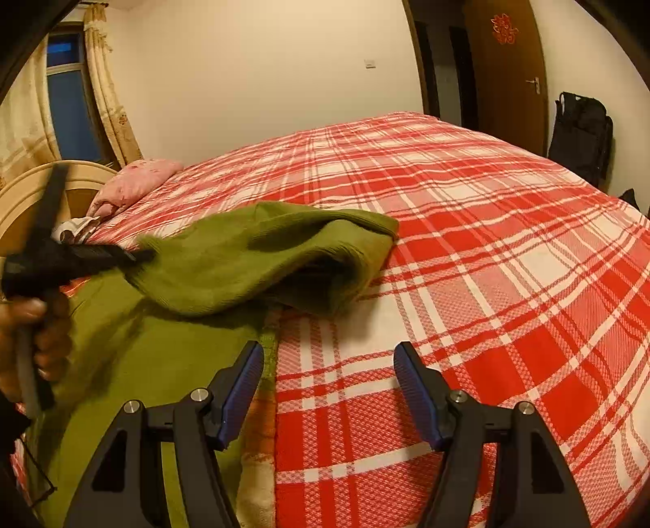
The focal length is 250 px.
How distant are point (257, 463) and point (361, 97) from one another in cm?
222.9

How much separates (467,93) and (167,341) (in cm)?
425.6

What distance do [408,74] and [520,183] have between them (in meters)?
2.078

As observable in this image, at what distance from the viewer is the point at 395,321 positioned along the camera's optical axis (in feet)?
0.504

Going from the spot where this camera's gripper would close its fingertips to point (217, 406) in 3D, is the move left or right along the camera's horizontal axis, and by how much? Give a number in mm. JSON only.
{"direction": "left", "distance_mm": 38}

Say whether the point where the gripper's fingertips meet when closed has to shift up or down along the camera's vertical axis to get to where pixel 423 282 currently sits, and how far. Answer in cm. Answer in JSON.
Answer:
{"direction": "up", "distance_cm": 3.4}

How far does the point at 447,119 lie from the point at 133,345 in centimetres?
424.2

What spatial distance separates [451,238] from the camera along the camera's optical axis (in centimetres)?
20.9

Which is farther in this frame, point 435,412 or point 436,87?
point 436,87

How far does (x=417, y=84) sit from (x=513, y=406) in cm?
240.7

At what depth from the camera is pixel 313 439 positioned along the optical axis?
105 millimetres

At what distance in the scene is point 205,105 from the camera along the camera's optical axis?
140.7 centimetres

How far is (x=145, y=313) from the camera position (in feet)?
0.644

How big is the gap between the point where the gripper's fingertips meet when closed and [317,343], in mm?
25

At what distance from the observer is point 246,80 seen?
1396 mm

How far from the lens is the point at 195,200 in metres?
0.512

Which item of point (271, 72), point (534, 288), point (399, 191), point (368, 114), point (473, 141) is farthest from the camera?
point (368, 114)

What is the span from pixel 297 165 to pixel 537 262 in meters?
0.462

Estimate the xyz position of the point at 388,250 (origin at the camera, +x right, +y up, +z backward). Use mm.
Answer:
(50, 23, -197)

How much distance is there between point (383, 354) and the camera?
0.449 ft

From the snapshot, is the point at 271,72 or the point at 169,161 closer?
the point at 169,161

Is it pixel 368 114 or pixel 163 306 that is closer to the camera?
pixel 163 306

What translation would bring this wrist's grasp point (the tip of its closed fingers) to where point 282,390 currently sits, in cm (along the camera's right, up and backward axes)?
(-2.6, -2.7, -0.1)

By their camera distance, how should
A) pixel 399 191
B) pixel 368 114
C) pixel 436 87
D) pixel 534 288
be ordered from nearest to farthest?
pixel 534 288 < pixel 399 191 < pixel 368 114 < pixel 436 87

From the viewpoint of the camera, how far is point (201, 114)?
1.440 m

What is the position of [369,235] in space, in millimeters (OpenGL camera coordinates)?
(30, 30, -174)

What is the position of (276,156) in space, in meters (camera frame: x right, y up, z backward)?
(-0.149, 0.353, -0.654)
